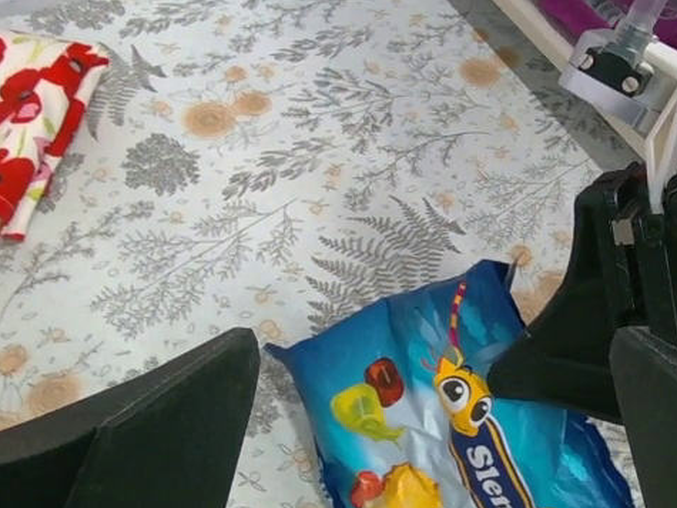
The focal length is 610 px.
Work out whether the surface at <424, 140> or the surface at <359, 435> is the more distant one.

The more distant is the surface at <424, 140>.

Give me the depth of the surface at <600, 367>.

25.3 centimetres.

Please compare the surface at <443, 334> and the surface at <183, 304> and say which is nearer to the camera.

The surface at <443, 334> is in front.

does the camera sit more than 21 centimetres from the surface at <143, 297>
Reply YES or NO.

YES.

